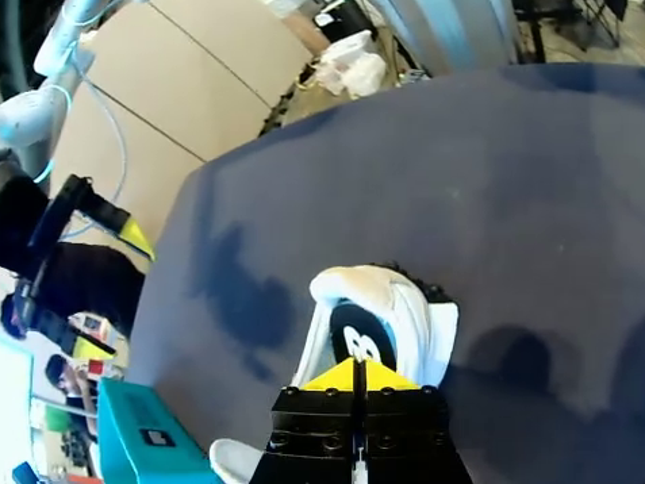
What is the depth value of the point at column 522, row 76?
~0.261 metres
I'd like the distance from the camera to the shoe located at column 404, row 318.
~0.161 metres
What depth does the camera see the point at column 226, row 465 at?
~0.112 metres
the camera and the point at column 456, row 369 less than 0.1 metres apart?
no
